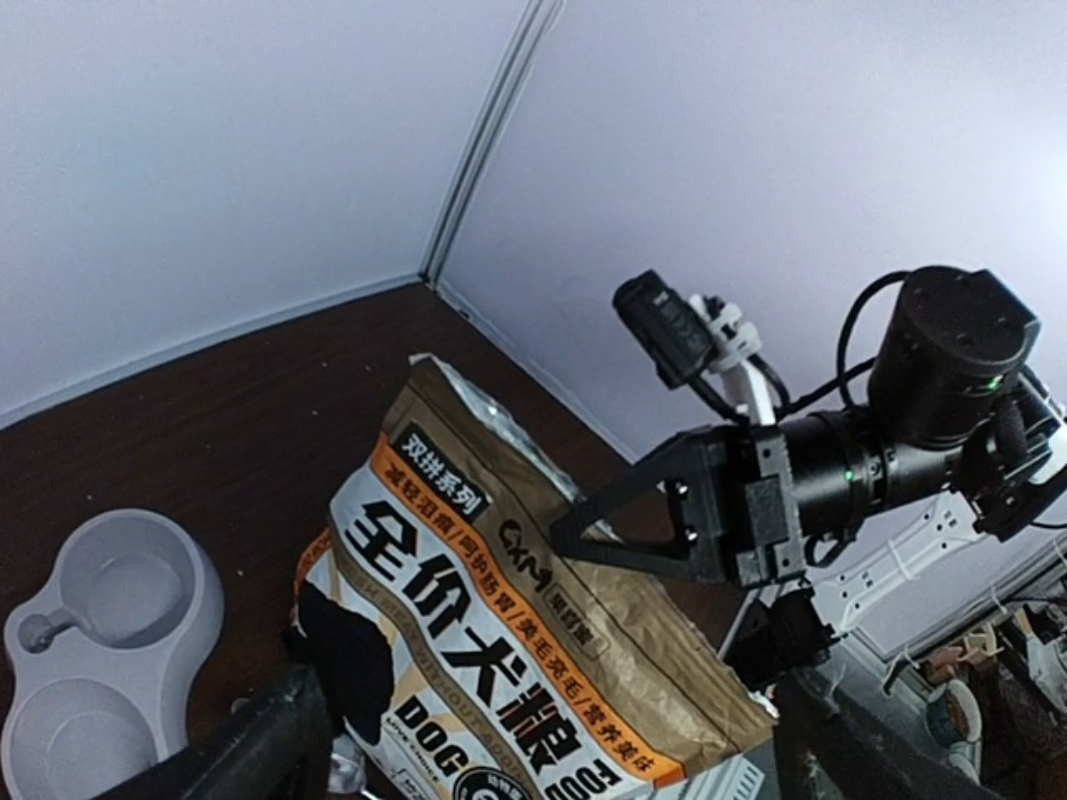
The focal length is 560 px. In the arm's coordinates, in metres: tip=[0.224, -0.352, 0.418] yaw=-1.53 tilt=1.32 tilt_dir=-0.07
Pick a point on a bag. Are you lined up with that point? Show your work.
Bag: at (494, 667)
Where the gripper would land if it went straight down: below the image
Error right in the image ~ 0.043 m
Error up in the image ~ 0.089 m
Image right, in the arm's axes = (cos(yaw), sin(yaw)) = (cos(-1.53), sin(-1.53)) = (0.041, -0.999)
Image up, in the arm's axes = (-sin(yaw), cos(yaw)) = (0.999, 0.041)
Move = error right * image right + error up * image up = 0.043 * (0.041, -0.999) + 0.089 * (0.999, 0.041) = (0.091, -0.039) m
Target = tip + move = (0.224, -0.352) + (0.091, -0.039) = (0.315, -0.391) m
Distance to move = sqrt(0.091**2 + (-0.039)**2) = 0.099 m
Lined up (within 0.02 m)? 0.099 >= 0.02, so no
